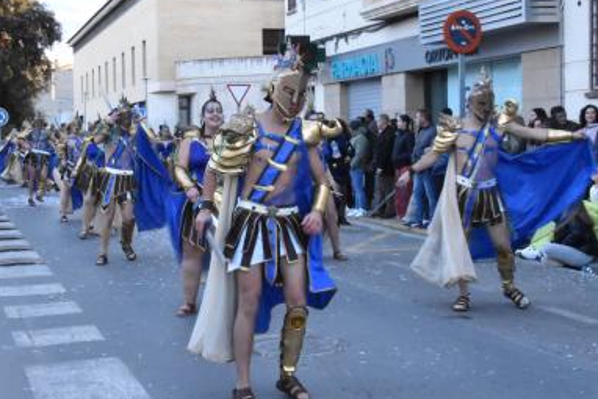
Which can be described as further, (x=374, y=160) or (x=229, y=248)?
(x=374, y=160)

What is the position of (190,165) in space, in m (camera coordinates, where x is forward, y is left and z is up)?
(7.99, 0.89, 0.28)

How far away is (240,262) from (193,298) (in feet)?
9.47

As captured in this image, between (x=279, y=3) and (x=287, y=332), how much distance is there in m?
41.3

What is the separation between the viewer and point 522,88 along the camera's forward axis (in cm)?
1649

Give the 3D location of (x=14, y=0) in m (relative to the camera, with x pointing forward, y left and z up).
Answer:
(40.08, 11.84, 8.29)

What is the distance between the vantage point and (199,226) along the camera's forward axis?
5.50 m

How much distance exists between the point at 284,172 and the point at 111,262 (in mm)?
6449

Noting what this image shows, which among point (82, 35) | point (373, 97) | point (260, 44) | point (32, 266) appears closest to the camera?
point (32, 266)

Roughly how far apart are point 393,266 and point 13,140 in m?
18.8

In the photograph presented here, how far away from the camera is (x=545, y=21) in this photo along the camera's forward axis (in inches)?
602

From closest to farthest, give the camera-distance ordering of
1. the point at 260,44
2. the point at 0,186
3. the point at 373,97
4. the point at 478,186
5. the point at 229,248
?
the point at 229,248
the point at 478,186
the point at 373,97
the point at 0,186
the point at 260,44

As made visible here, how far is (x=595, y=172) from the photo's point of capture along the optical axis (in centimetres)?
972

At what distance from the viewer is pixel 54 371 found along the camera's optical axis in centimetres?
625

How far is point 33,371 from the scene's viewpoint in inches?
246

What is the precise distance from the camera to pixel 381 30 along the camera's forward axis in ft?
71.3

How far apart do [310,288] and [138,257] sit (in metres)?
6.63

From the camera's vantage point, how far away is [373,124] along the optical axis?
17825 millimetres

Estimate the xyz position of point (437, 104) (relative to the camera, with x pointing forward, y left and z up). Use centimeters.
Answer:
(2012, -282, 195)

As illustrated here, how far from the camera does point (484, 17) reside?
53.6ft

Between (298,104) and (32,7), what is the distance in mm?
37845

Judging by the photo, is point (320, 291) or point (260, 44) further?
point (260, 44)

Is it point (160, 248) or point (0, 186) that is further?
point (0, 186)
